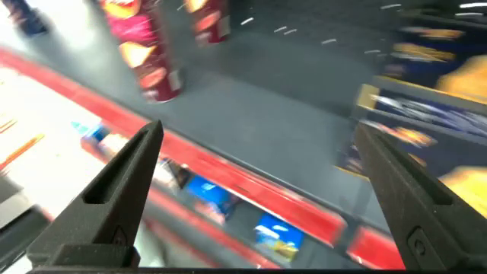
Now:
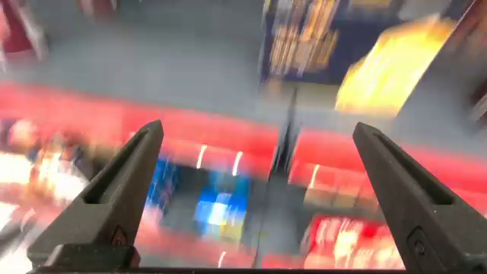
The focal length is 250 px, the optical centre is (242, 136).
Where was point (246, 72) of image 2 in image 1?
[330, 131]
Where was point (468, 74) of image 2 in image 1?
out of view
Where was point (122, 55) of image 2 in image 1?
[221, 91]
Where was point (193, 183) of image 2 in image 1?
hidden
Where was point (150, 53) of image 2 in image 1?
[244, 92]
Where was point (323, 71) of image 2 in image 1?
hidden
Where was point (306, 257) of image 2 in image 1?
out of view
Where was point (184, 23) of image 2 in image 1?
[279, 59]
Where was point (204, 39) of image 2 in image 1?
[295, 82]
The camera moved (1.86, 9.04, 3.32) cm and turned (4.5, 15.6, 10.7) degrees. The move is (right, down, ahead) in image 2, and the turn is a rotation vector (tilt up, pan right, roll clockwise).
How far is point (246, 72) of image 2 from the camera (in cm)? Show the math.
Same point in image 1: (330, 131)
Lens distortion: small
Without the rotation = (330, 131) rotated by (-4.5, -15.6, -10.7) degrees = (258, 141)
Parallax in y = 141 - 72 = 69 px
Pixels from centre = 141 - 136 = 5 px
Depth = (focal length * move down - pixels from centre * move ahead) / parallax = (250 * 9.04 - 5 * 3.32) / 69 = (2260 - 16.6) / 69 = 2243.4 / 69 = 32.5 cm
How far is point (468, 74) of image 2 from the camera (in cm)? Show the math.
Same point in image 1: out of view, so can't triangulate
Depth: about 32.9 cm
